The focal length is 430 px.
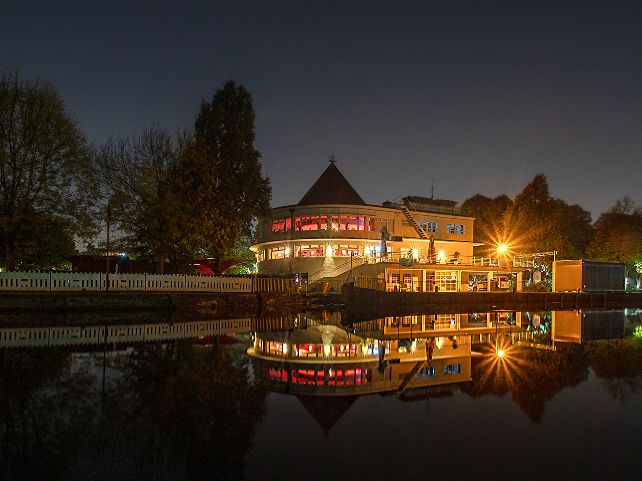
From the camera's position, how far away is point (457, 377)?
746cm

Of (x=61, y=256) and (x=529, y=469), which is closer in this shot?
(x=529, y=469)

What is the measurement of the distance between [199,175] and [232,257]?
2240 cm

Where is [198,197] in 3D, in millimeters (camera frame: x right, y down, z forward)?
(-7793, -2753, 27306)

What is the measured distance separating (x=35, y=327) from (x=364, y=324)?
11.9m

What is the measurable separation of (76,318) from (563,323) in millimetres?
21417

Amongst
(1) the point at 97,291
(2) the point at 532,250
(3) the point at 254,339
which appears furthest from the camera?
(2) the point at 532,250

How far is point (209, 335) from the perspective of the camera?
13181 millimetres

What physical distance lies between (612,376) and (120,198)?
84.8 feet

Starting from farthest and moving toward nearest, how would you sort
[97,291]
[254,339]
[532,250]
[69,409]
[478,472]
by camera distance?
[532,250] → [97,291] → [254,339] → [69,409] → [478,472]

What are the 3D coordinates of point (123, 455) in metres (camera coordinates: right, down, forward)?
(-1.81, 1.97, 3.92)

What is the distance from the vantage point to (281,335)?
13.4m

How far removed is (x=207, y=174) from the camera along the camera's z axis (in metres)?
27.6

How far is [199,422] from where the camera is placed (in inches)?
190

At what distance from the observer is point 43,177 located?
23.3 meters

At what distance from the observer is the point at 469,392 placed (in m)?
6.49

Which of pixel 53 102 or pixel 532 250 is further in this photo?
pixel 532 250

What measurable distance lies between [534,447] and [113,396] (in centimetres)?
519

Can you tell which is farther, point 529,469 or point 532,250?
point 532,250

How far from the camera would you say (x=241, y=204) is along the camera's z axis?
30.1m

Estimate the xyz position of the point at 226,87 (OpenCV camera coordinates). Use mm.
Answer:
(-6639, -10741, 30197)

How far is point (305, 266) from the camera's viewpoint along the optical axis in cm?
4001

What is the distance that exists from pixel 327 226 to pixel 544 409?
35.2 metres
